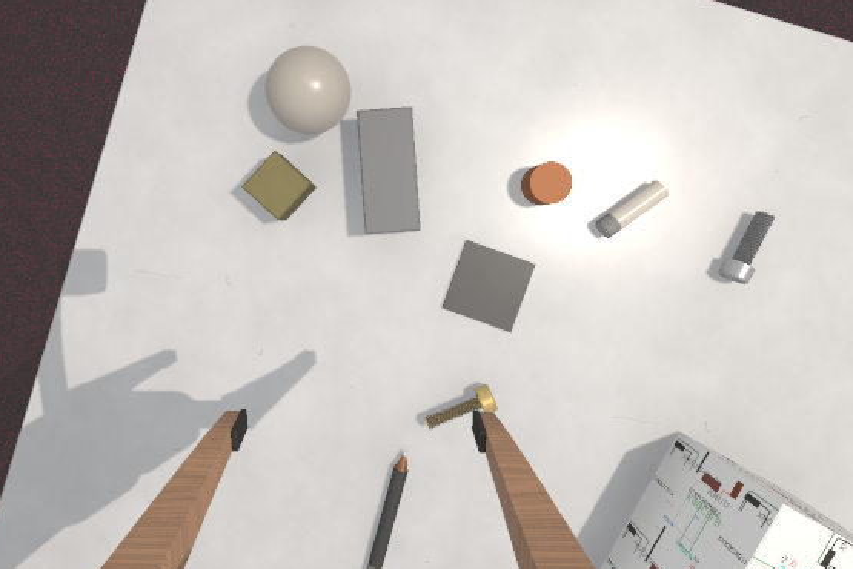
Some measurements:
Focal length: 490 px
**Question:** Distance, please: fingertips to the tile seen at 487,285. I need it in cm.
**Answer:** 18.9 cm.

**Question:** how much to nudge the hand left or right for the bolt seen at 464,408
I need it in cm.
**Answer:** 6.7 cm right.

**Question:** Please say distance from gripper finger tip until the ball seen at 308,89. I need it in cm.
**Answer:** 19.5 cm.

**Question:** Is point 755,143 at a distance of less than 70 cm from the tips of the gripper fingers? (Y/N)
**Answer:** Y.

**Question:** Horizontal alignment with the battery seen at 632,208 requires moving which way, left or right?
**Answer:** Right.

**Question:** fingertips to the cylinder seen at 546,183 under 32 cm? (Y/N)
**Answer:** Y.

